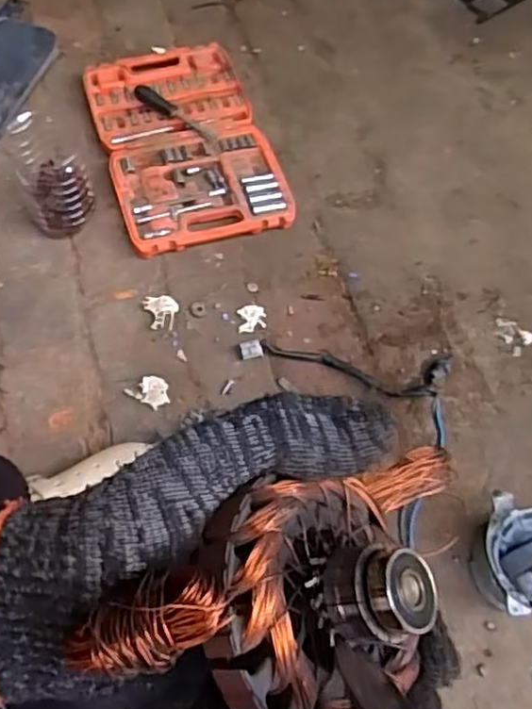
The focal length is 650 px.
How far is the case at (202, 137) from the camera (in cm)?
102.3
